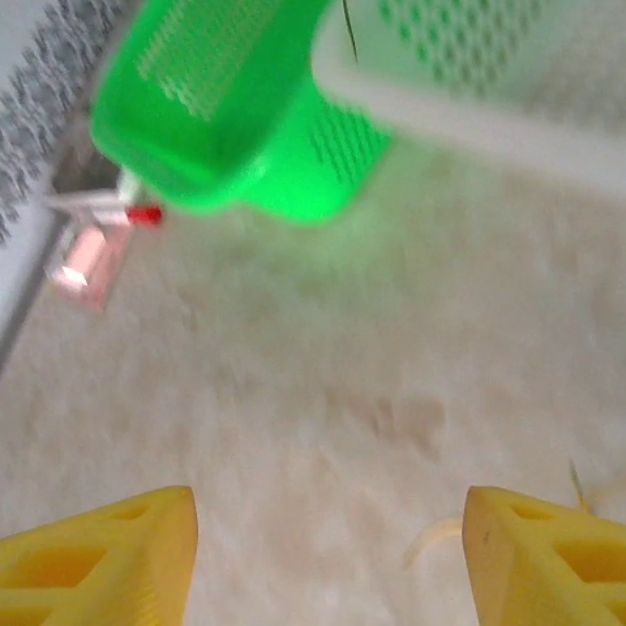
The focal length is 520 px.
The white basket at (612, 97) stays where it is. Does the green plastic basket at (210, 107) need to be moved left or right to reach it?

right

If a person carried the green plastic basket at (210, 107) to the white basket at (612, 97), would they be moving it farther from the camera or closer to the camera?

closer

